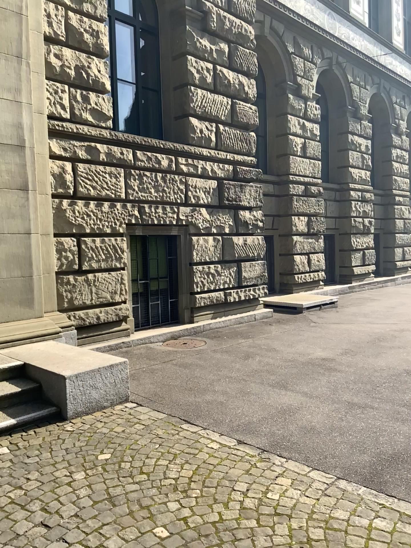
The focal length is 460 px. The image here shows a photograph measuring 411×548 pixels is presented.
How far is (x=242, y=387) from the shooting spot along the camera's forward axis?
462 centimetres

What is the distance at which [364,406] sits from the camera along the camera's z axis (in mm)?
4102

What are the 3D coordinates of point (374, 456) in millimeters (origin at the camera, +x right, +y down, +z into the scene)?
(1202, 1329, 3234)

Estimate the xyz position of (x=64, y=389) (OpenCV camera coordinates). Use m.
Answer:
(-1.24, 1.07, 4.02)

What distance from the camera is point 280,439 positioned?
350cm

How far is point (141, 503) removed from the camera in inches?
106

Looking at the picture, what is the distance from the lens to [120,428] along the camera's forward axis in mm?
3768

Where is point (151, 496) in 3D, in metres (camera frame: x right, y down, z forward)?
(-0.32, 1.37, 2.74)

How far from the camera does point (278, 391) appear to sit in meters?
4.50

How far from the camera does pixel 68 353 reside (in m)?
4.64

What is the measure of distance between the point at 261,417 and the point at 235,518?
142 centimetres

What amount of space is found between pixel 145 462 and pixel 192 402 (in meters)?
1.15

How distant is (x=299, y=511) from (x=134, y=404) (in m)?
2.16

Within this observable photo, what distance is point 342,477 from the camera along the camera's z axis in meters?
2.95

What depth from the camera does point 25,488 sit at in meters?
2.88
